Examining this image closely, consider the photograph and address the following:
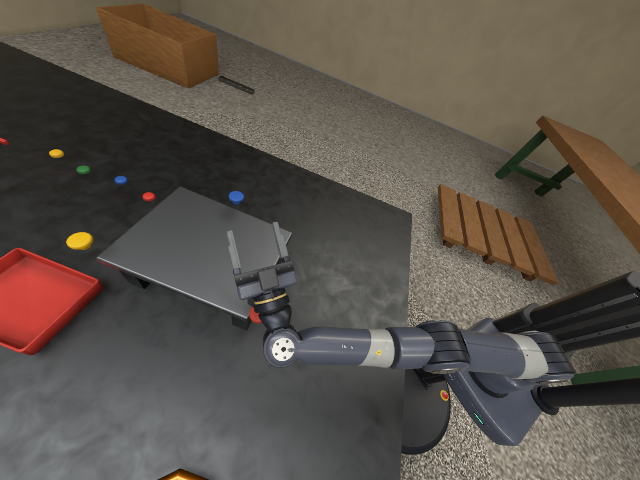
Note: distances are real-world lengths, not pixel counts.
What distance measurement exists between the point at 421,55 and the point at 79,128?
190.50 inches

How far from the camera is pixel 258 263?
603 mm

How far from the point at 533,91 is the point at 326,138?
146.29 inches

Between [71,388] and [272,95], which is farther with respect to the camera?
[272,95]

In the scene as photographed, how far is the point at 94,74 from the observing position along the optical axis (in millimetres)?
2592

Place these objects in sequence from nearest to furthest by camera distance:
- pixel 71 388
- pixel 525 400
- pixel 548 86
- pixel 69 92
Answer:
pixel 71 388 < pixel 525 400 < pixel 69 92 < pixel 548 86

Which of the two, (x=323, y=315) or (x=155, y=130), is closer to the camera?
(x=323, y=315)

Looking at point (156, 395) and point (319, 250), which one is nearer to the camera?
point (156, 395)

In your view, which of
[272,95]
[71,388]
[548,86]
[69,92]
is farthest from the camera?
[548,86]

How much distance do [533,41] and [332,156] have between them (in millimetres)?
3645

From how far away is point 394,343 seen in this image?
479 millimetres

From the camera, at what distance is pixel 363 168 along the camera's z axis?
2.88 meters

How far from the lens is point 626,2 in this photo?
3.02m

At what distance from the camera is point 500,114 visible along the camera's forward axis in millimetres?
4221

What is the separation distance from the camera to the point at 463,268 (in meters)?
2.28

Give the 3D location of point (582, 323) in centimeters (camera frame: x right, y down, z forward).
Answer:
(75.1, 23.9, 67.0)

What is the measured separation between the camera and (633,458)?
62.83 inches

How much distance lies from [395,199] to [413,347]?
94.20 inches

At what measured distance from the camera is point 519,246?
2.45m

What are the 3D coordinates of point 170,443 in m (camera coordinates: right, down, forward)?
(-0.305, 0.416, 0.479)

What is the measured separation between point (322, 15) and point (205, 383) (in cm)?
534.7

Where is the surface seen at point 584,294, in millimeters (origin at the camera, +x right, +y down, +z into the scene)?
(752, 155, 666)

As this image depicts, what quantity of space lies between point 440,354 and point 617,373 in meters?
2.26
